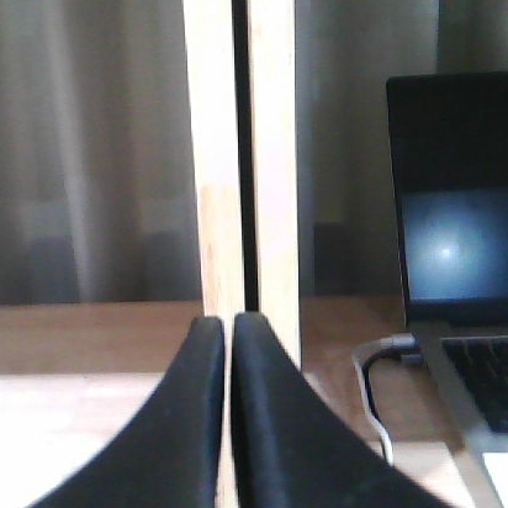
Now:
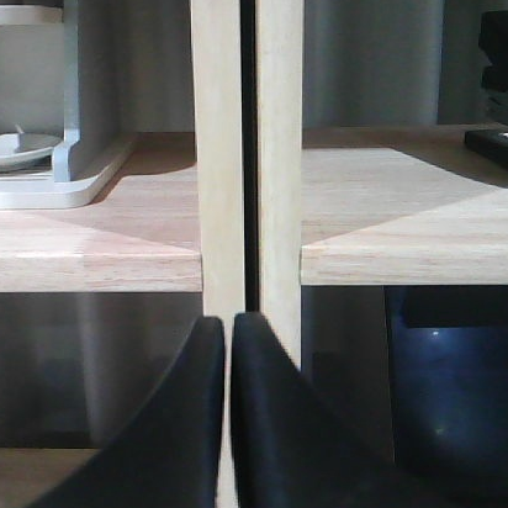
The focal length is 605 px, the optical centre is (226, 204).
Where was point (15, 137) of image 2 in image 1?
out of view
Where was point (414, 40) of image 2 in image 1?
out of view
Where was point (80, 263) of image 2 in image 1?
out of view
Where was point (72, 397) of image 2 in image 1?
[61, 270]
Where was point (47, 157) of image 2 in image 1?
out of view
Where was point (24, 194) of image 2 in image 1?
out of view
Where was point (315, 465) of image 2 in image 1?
on the gripper
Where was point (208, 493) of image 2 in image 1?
on the gripper
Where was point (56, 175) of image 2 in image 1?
out of view
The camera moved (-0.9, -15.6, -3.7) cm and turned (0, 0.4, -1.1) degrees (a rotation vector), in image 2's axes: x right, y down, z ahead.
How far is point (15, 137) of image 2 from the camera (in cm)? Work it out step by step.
Match in image 1: out of view, so can't triangulate
Depth by eye ≈ 44.6 cm
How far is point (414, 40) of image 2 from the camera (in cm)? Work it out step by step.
Match in image 1: out of view, so can't triangulate
Depth by eye ≈ 60.6 cm
